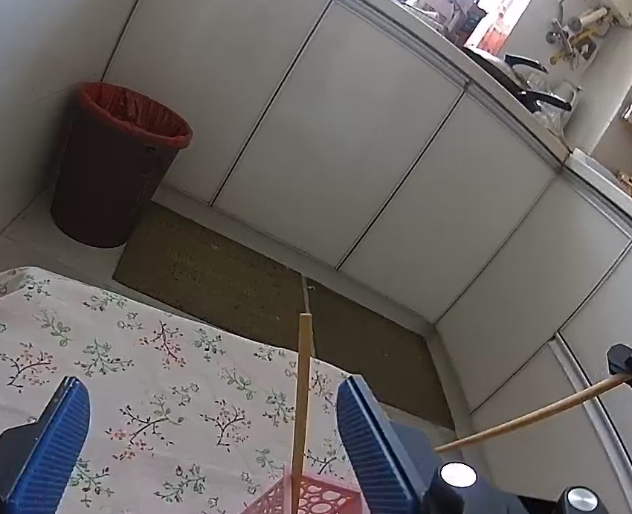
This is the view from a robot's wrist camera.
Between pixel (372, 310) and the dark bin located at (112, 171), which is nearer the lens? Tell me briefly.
Going with the dark bin located at (112, 171).
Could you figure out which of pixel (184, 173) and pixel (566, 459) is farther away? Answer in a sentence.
My answer is pixel (184, 173).
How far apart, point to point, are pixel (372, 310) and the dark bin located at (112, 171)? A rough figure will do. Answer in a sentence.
It's about 907 millimeters.
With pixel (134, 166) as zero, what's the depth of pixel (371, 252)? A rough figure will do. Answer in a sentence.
Pixel (371, 252) is farther by 480 millimeters.
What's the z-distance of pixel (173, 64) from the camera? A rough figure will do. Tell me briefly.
Roughly 983 millimeters.
